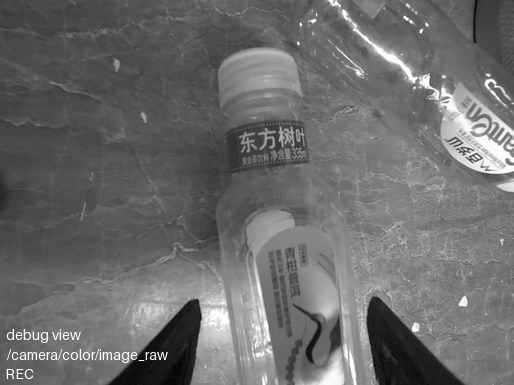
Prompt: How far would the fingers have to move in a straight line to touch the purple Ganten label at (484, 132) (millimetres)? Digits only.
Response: 133

